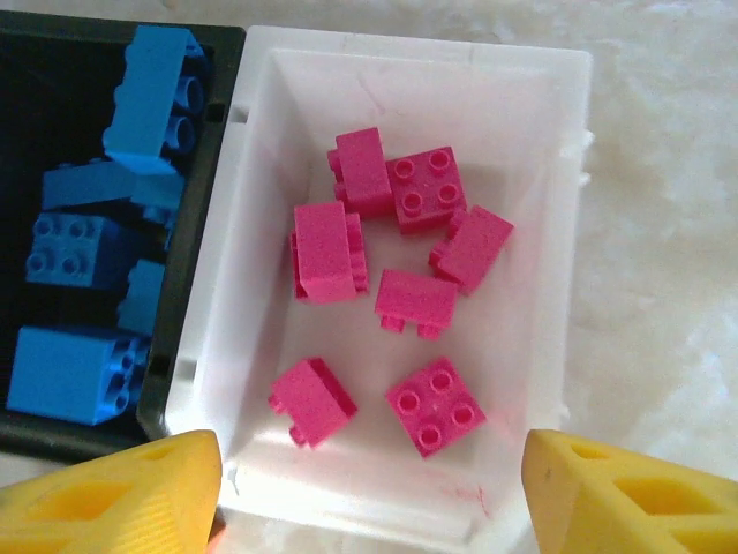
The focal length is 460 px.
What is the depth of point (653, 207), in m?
0.215
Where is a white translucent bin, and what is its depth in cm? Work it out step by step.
Pixel: (505, 104)
Edge pixels: (341, 529), (433, 41)
Span in the image = sqrt((433 - 341)^2 + (529 - 41)^2) = 497 px
True span ≈ 18.4 cm
Distance = focal length * true span / span in the image = 460 * 18.4 / 497 = 17.0 cm
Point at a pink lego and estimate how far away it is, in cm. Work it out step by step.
Pixel: (436, 410)
Edge pixels: (414, 373), (456, 440)
Span in the image = sqrt((456 - 414)^2 + (440 - 373)^2) = 79 px
True span ≈ 3.3 cm
Distance = focal length * true span / span in the image = 460 * 3.3 / 79 = 19.2 cm
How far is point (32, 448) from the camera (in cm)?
19.2
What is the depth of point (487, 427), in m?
0.205
